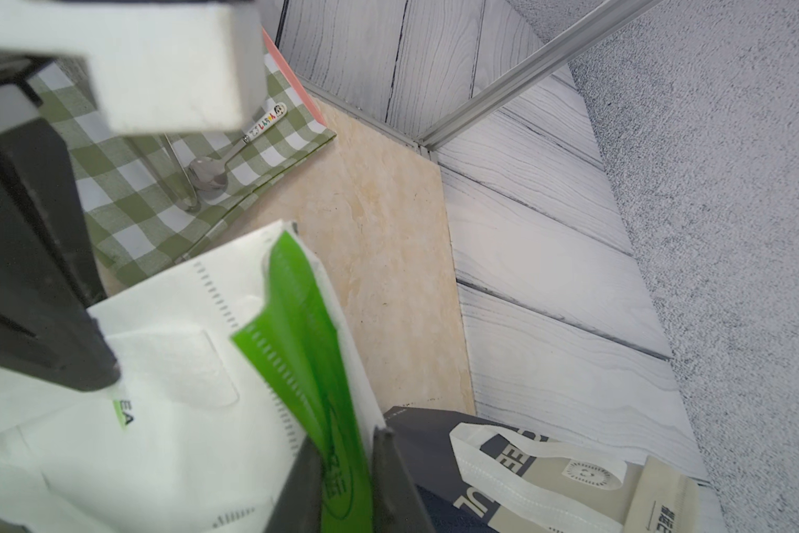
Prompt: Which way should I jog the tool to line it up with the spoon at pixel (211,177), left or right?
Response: left

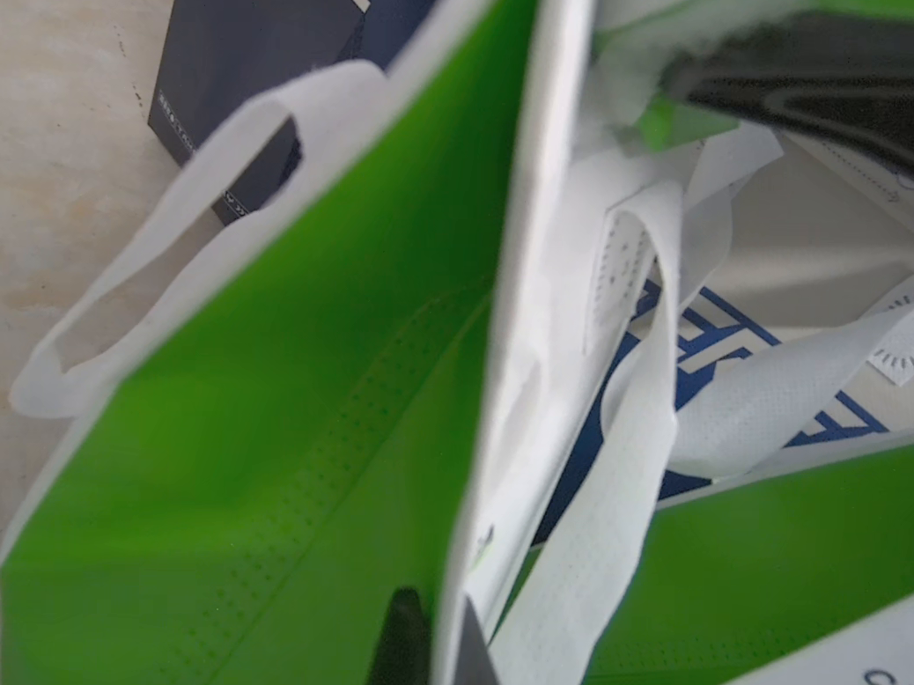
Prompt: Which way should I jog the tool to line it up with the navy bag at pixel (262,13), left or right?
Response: left

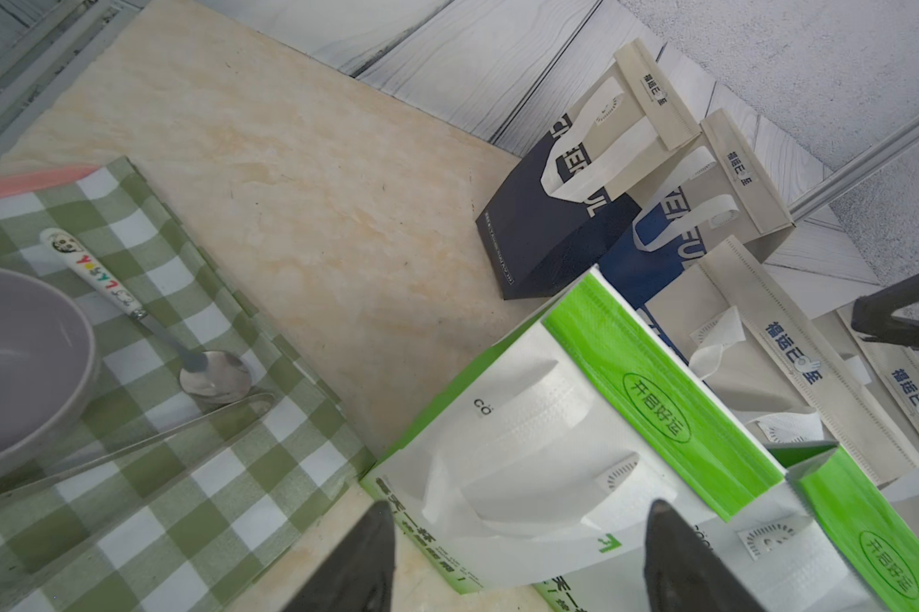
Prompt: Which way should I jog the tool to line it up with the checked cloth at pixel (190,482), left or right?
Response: left

